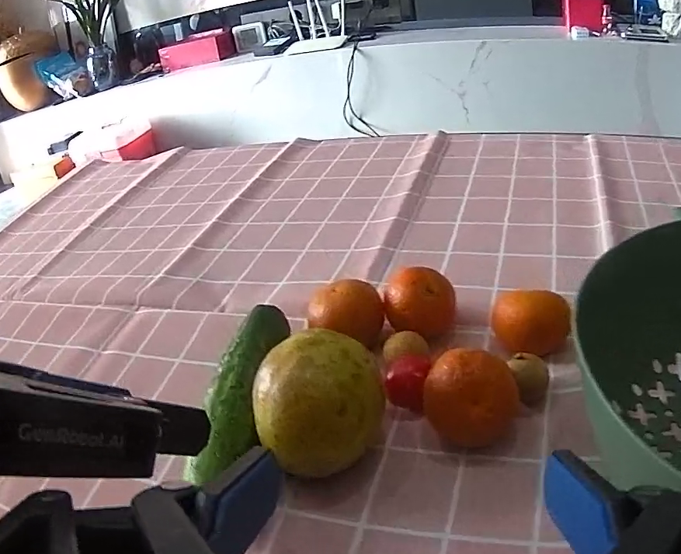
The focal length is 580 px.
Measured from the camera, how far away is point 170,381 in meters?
0.356

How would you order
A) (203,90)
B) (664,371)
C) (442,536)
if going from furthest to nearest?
(203,90), (664,371), (442,536)

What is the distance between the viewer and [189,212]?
57.7cm

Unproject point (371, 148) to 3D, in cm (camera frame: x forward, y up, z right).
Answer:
(63.2, 14.1, 3.2)

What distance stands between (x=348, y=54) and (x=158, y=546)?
5.921 feet

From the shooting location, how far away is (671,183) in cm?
46.1

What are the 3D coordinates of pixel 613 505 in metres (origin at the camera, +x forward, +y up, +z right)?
(0.087, -0.039, 0.047)

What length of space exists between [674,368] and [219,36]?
2.058m

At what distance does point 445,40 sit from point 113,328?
150.3 centimetres

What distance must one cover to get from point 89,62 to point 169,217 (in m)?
1.876

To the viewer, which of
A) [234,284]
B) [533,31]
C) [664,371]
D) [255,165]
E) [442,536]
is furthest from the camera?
[533,31]

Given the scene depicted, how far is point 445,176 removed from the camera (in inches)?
21.20

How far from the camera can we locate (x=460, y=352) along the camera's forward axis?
0.264 metres

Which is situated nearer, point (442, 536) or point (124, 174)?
point (442, 536)

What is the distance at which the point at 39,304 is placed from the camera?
1.570ft

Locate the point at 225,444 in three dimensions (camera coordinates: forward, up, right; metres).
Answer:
(0.258, -0.076, -0.054)

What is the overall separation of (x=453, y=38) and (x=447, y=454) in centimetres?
161.8

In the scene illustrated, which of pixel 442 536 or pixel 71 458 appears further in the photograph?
pixel 442 536

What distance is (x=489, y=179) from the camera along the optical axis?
518 millimetres

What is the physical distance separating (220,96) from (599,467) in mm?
1915

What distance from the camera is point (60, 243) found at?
0.589 metres

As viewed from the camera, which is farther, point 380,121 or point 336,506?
point 380,121

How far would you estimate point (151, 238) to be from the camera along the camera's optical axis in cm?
54.6
